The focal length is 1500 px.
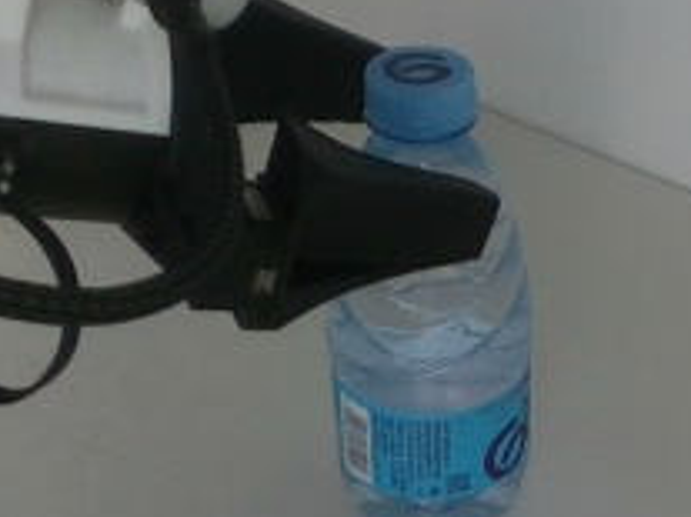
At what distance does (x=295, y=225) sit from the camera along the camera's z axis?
1.173ft

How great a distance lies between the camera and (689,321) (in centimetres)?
59.1

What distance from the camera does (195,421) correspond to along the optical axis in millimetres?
555

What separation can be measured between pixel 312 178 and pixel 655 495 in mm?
218

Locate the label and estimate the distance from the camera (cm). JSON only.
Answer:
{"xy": [428, 445], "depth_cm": 46.7}

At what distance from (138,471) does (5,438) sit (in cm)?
5.2

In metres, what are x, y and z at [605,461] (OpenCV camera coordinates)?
(0.092, 0.072, 0.527)

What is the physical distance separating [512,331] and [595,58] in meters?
0.239

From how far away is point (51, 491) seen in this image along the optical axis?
1.731 feet

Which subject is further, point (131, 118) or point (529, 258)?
point (529, 258)

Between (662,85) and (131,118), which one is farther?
(662,85)

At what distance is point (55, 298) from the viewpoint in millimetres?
349

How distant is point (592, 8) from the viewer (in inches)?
25.65

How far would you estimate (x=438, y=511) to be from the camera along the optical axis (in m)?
0.484

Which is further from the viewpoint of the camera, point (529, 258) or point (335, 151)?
point (529, 258)

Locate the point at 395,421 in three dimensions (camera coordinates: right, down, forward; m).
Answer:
(0.015, 0.050, 0.465)

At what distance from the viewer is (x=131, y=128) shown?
1.146 ft

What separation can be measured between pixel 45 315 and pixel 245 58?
4.85 inches
